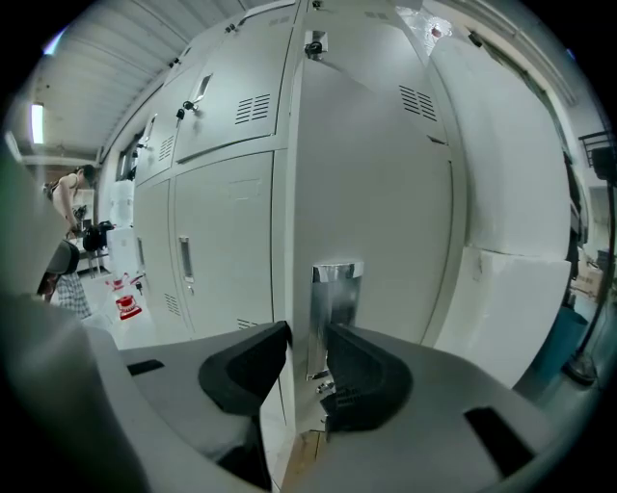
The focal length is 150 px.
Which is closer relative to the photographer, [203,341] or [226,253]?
[203,341]

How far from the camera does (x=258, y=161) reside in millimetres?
210

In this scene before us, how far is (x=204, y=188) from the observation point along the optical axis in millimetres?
238

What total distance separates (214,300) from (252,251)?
0.525 ft

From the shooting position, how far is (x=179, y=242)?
273 millimetres

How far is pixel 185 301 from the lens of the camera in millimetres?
303

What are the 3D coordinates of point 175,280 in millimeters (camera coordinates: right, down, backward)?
(-351, 81, -298)

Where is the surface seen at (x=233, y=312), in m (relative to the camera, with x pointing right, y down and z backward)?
(-0.159, 0.131, -0.270)

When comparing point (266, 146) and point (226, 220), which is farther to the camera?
point (226, 220)

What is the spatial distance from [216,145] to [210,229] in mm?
166

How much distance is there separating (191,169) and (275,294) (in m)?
0.32

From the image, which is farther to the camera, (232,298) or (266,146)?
(232,298)

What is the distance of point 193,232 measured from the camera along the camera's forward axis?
0.26 m

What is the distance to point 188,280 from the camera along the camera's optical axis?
0.28 meters

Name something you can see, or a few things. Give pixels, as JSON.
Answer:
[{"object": "door", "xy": [371, 193]}]

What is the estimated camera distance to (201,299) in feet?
0.94

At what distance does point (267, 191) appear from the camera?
216 mm

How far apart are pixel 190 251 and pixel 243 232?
158 mm
